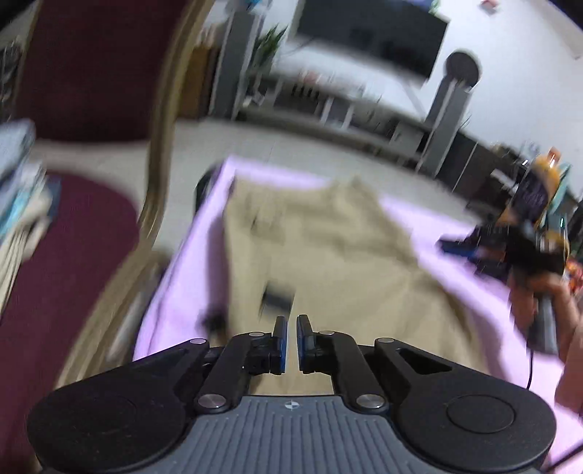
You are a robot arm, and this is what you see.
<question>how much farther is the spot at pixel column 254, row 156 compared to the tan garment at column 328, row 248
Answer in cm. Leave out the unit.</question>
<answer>121.1</answer>
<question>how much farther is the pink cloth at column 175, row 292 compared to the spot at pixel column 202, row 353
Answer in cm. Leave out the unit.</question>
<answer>15.6</answer>
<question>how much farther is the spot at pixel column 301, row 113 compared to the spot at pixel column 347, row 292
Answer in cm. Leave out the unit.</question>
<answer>169.0</answer>
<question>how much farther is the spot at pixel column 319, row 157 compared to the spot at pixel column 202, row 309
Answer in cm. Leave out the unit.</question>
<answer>156.3</answer>
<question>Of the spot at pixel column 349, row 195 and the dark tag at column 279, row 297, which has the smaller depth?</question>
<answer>dark tag at column 279, row 297</answer>
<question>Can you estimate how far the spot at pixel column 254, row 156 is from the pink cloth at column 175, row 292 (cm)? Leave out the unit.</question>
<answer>144.8</answer>
